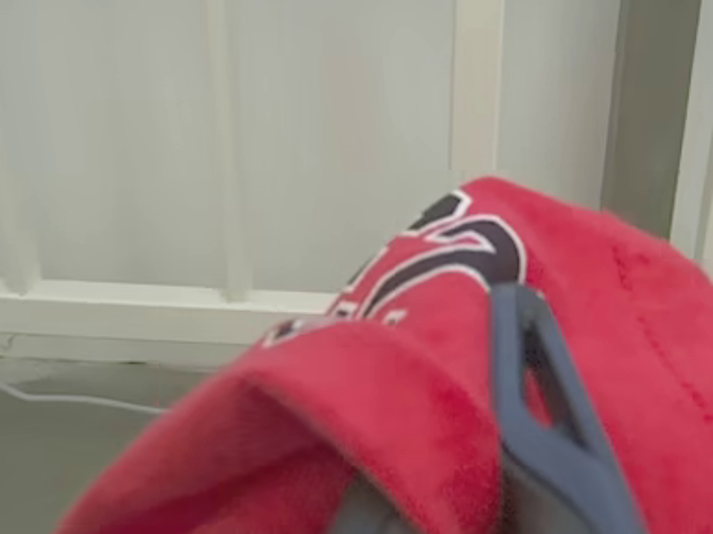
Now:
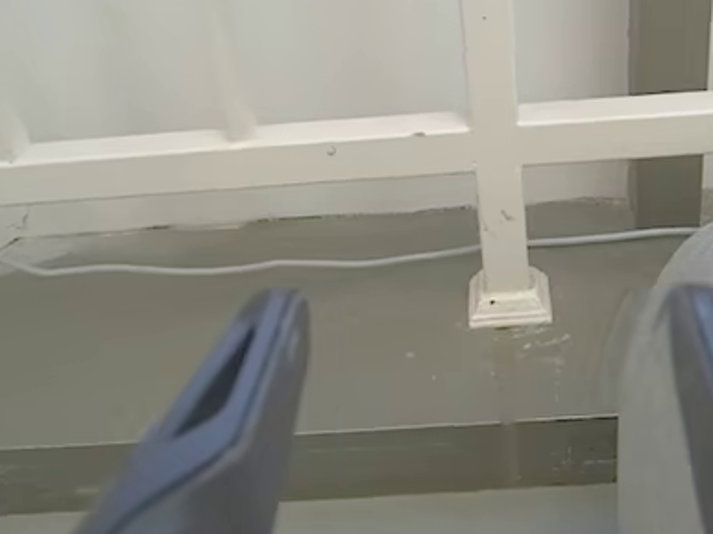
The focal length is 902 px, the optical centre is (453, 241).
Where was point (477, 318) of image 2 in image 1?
hidden
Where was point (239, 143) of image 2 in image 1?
[234, 303]
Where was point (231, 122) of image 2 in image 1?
[230, 284]
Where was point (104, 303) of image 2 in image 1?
[76, 434]
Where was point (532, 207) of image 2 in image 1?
hidden
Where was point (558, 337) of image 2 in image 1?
hidden
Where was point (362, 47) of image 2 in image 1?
[355, 225]
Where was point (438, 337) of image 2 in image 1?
hidden
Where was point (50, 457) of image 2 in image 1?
out of view
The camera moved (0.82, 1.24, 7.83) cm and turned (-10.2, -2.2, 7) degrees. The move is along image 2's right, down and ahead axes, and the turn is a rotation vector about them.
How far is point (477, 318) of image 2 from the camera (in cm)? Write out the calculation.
Match in image 1: hidden, so can't triangulate
Depth by eye ~ 79.5 cm
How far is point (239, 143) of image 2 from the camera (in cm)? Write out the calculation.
Match in image 1: (234, 303)
Lens distortion: small
With the camera's turn undone = (234, 303) rotated by (10.2, 2.2, -7) degrees = (269, 167)
Disparity in x = 269 - 239 = 30 px
Pixels from centre = 269 - 453 = -184 px
Depth = (focal length * move right - pixels from centre * move ahead) / disparity = (902 * 0.82 - (-184) * 7.83) / 30 = (739.64 - (-1440.72)) / 30 = 2180.36 / 30 = 72.7 cm
